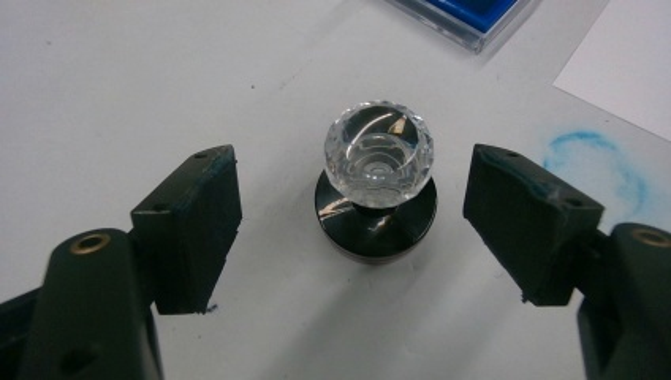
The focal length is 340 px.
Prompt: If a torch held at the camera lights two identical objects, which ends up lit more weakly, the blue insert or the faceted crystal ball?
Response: The blue insert

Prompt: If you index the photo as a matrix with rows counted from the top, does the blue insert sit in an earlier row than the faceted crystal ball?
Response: Yes

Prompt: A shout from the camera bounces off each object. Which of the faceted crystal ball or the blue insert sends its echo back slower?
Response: The blue insert

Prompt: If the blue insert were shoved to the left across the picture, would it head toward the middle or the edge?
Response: The middle

